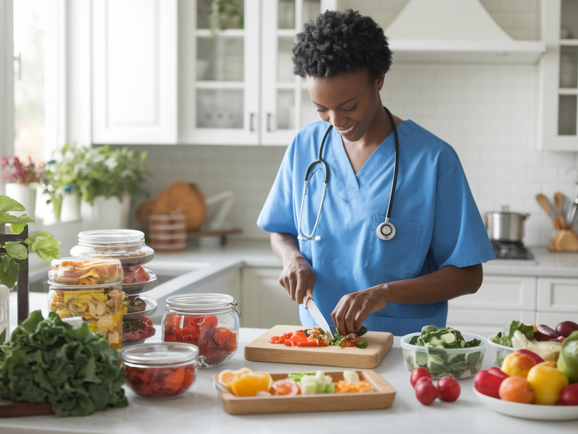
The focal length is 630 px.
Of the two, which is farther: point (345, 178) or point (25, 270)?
point (345, 178)

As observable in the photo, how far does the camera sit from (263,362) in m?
1.29

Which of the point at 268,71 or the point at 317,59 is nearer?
the point at 317,59

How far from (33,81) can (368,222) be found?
2.16 m

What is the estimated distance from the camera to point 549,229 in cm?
353

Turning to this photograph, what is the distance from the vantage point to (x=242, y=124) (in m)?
3.29

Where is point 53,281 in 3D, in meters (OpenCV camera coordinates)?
(-0.43, 0.12, 1.14)

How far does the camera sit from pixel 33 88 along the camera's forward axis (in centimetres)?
307

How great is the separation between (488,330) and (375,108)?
5.56ft

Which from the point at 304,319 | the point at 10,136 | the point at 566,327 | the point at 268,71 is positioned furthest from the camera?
the point at 268,71

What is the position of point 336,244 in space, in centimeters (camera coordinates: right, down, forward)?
(13, 8, 171)

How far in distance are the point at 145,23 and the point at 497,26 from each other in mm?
1744

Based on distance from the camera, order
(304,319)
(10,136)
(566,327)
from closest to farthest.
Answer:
(566,327)
(304,319)
(10,136)

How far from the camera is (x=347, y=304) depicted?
4.34ft

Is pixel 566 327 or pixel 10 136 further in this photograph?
pixel 10 136

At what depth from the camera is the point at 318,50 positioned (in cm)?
150

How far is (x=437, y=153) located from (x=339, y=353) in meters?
0.62

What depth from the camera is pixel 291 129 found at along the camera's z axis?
10.7 ft

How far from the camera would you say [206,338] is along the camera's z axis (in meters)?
1.22

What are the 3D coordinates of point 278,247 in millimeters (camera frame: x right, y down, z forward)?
(-32, 87, 1826)

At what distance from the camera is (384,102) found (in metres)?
3.58

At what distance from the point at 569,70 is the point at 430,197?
6.68ft

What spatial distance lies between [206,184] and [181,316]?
2.54 meters
